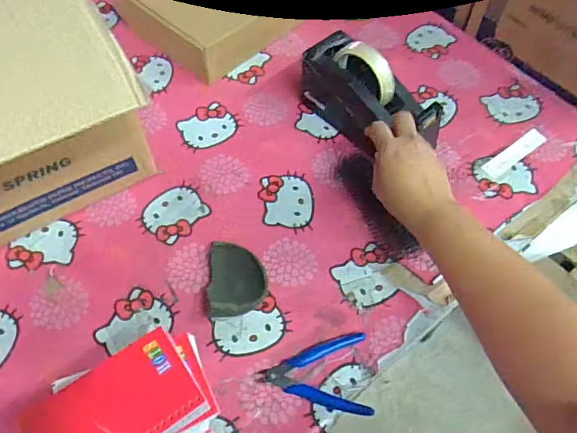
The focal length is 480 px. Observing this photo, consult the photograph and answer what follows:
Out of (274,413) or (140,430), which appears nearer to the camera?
(140,430)

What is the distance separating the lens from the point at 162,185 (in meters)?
0.639

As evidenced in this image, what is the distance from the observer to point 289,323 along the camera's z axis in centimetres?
54.4

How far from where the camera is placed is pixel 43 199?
57.0 centimetres

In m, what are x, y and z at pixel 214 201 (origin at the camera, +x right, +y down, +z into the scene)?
(-0.097, -0.020, 0.630)

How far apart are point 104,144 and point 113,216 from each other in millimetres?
98

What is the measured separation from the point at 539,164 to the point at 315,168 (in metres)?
0.306

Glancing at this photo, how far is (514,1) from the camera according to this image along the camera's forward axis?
69.9 cm

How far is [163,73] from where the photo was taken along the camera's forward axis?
29.27 inches

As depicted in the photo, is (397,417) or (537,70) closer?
(537,70)

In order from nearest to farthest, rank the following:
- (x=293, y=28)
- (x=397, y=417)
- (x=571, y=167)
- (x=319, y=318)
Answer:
(x=319, y=318) → (x=571, y=167) → (x=293, y=28) → (x=397, y=417)

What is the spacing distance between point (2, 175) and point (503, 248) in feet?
1.691

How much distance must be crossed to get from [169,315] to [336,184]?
27.0 cm

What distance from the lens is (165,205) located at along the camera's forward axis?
0.625 m

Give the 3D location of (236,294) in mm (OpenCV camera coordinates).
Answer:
(-59, 88, 543)

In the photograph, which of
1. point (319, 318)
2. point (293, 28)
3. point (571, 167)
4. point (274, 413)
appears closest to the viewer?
point (274, 413)

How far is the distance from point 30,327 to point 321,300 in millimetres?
327

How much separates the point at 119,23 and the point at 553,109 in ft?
2.288

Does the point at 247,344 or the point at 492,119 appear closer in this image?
the point at 247,344

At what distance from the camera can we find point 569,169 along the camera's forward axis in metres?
0.655

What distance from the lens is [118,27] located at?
806 millimetres

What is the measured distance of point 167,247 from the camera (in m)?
0.594

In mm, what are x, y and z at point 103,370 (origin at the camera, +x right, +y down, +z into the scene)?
(-157, 131, 410)
